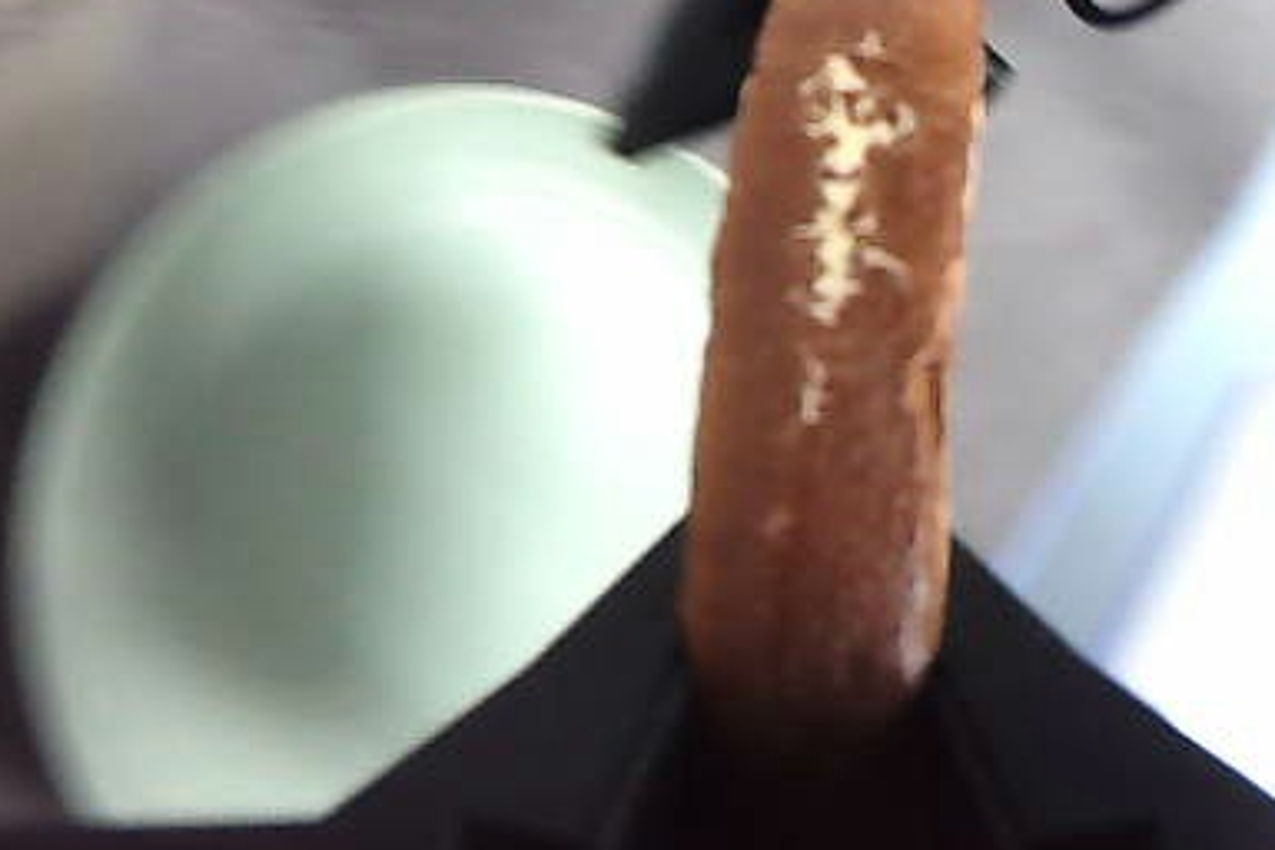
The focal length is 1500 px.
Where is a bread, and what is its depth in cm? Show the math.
Position in the image: (821, 489)
Edge pixels: (713, 331), (951, 352)
Span in the image = √((951 − 713)² + (352 − 331)²) = 239 px
Actual span ≈ 1.5 cm
Depth = focal length × actual span ÷ span in the image = 1500 × 1.5 ÷ 239 = 9.4 cm
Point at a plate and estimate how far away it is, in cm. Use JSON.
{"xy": [370, 403], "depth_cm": 42.2}
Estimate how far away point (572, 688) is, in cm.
9.2
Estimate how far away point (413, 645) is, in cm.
39.5
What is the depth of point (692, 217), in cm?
49.3
